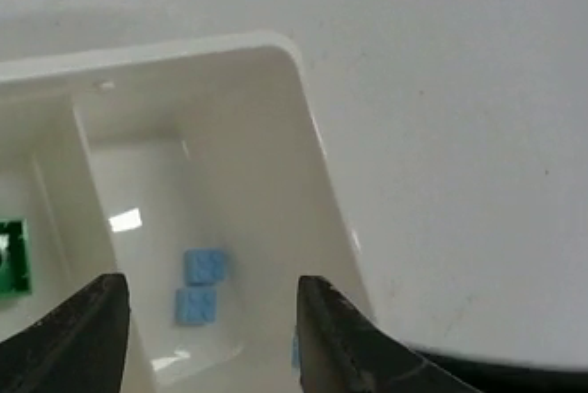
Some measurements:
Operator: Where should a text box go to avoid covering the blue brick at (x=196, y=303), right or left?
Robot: right
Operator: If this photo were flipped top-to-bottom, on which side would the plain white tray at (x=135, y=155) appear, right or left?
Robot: left
